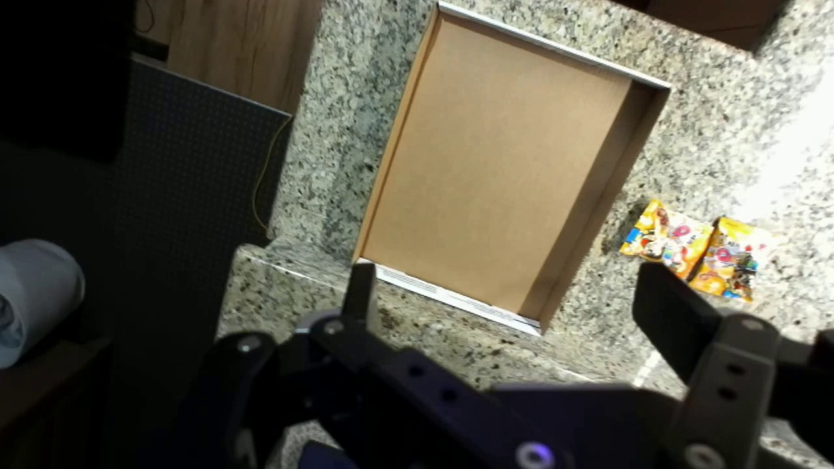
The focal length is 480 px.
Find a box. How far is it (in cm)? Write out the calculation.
Position in the image: (525, 119)
Endpoints: (457, 306), (554, 43)
Size in pixels = sqrt((554 - 457)^2 + (306 - 43)^2) = 280 px
Physical size: about 40.6 cm
Depth = focal length * physical size / size in pixels = 480 * 40.6 / 280 = 69.6 cm
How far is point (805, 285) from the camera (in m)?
0.712
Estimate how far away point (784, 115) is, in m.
0.638
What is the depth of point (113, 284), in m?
1.905
